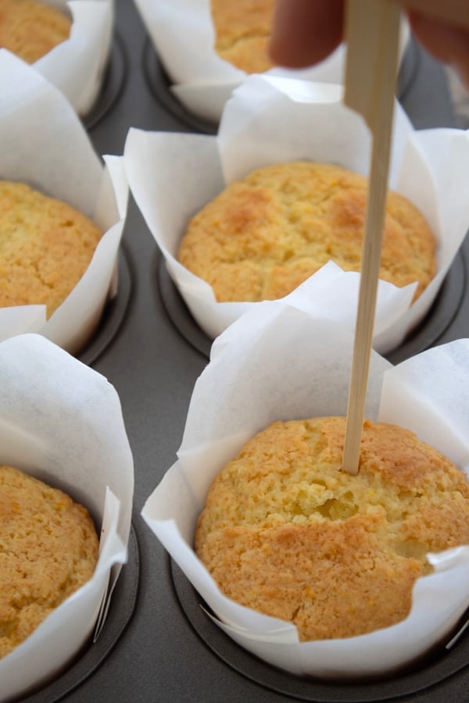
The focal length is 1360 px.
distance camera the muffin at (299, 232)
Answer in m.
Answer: roughly 0.359 metres
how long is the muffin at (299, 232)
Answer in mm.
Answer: roughly 65 millimetres
